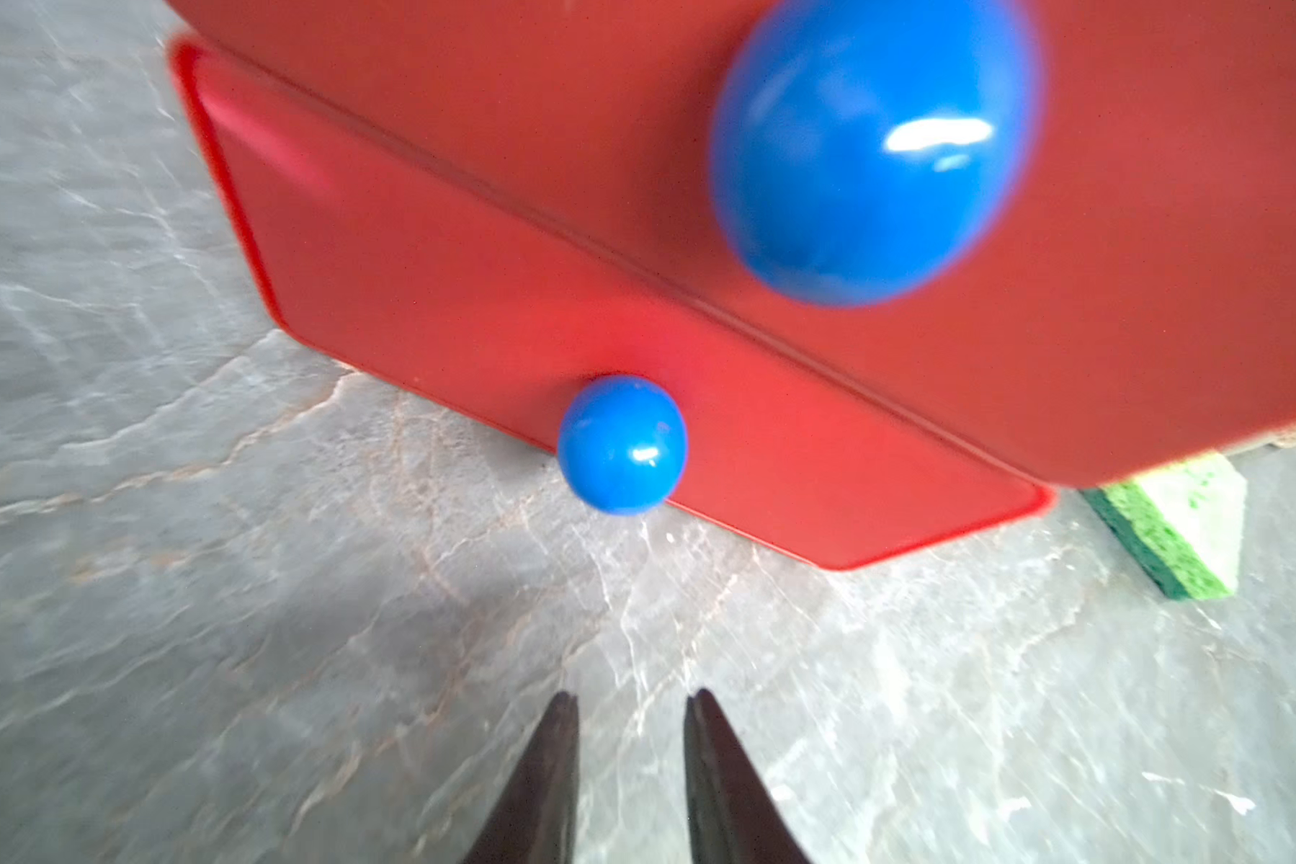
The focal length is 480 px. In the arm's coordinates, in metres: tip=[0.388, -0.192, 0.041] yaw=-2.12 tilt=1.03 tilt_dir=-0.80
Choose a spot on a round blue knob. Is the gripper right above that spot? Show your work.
Round blue knob: at (872, 123)
Where the gripper would land: (577, 713)
Gap right in the image ~ -0.011 m, ignoring height (the point only appears right of the landing spot because of the viewpoint)
Gap up in the image ~ 0.041 m
Image right, in the arm's axes = (cos(yaw), sin(yaw)) = (cos(-2.12), sin(-2.12)) = (-0.522, -0.853)
Image up, in the arm's axes = (-sin(yaw), cos(yaw)) = (0.853, -0.522)
Move = gap right * image right + gap up * image up = -0.011 * (-0.522, -0.853) + 0.041 * (0.853, -0.522) = (0.041, -0.012) m
Target = tip + move = (0.388, -0.192) + (0.041, -0.012) = (0.429, -0.204) m
Length of the move = sqrt(0.041**2 + (-0.012)**2) = 0.043 m
Lined up (within 0.02 m)? 0.043 >= 0.02, so no
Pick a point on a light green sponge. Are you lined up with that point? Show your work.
Light green sponge: at (1175, 511)
Where the gripper would land: (577, 713)
Gap right in the image ~ 0.294 m
Gap up in the image ~ 0.084 m
Image right, in the arm's axes = (cos(yaw), sin(yaw)) = (cos(-2.12), sin(-2.12)) = (-0.522, -0.853)
Image up, in the arm's axes = (-sin(yaw), cos(yaw)) = (0.853, -0.522)
Move = gap right * image right + gap up * image up = 0.294 * (-0.522, -0.853) + 0.084 * (0.853, -0.522) = (-0.082, -0.295) m
Target = tip + move = (0.388, -0.192) + (-0.082, -0.295) = (0.306, -0.487) m
Length of the move = sqrt((-0.082)**2 + (-0.295)**2) = 0.306 m
Lined up (within 0.02 m)? 0.306 >= 0.02, so no
